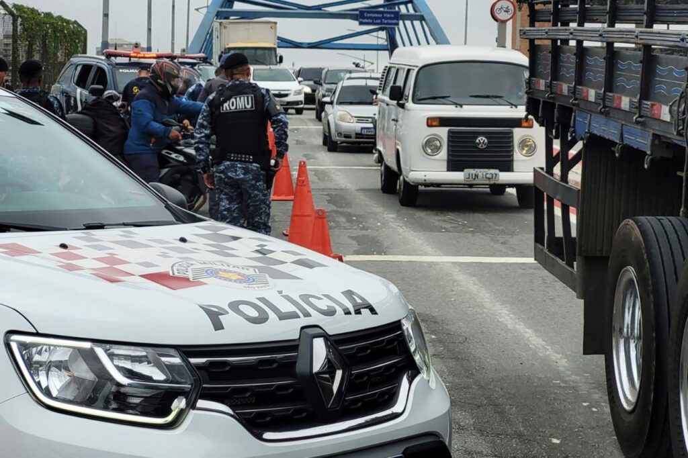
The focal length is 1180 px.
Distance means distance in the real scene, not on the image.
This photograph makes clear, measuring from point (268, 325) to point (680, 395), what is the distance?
1798mm

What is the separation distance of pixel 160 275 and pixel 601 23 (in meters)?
3.50

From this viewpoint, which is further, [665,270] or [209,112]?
[209,112]

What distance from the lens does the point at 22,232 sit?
4.09 metres

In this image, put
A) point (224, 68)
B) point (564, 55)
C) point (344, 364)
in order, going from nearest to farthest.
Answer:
point (344, 364), point (564, 55), point (224, 68)

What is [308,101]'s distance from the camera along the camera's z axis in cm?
5122

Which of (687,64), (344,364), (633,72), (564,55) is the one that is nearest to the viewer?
(344,364)

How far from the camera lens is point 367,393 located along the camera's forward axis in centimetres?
355

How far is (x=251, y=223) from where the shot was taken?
9.89 metres

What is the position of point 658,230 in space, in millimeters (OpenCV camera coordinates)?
(1291, 7, 4852)

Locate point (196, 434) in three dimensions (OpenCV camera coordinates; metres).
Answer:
(-0.39, 0.54, 3.14)

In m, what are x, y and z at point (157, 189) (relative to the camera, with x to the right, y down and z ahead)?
(-0.80, -0.17, 5.09)

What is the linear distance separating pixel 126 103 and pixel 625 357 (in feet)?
34.5

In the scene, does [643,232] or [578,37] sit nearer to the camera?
[643,232]

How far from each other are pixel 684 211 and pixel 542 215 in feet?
9.41

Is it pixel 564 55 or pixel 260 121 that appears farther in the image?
pixel 260 121

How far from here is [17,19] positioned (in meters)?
24.5

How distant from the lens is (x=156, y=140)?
11.8m

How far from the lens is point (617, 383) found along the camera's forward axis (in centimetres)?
533

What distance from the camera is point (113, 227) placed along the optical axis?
4.36 m

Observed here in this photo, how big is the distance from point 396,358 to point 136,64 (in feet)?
52.4

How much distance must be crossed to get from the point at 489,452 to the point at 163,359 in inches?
101

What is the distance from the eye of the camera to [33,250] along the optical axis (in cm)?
381
